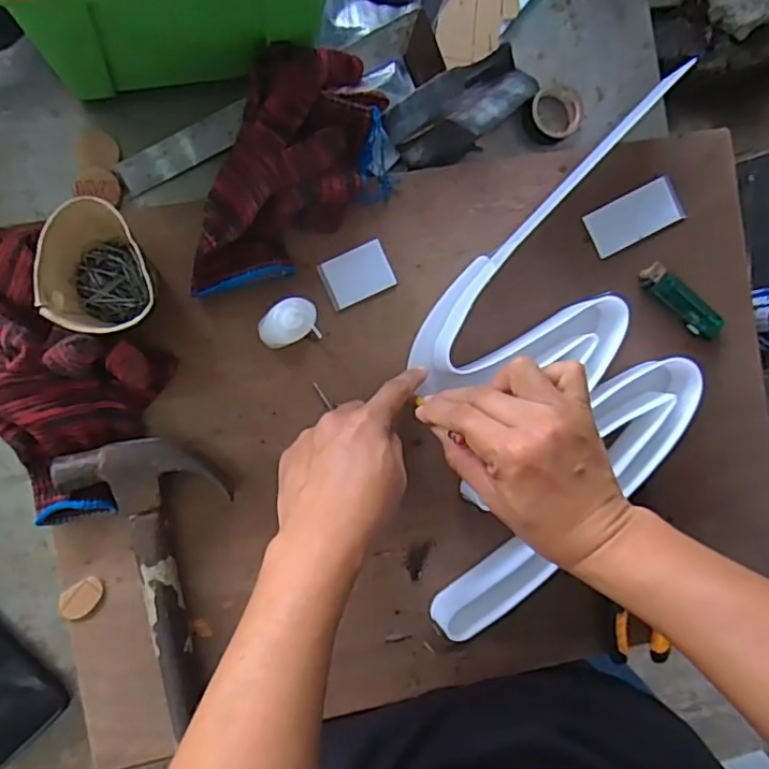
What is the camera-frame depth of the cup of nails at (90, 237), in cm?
44.1
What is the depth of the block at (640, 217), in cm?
53.1
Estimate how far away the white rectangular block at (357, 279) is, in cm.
50.5
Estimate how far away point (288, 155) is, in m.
0.446
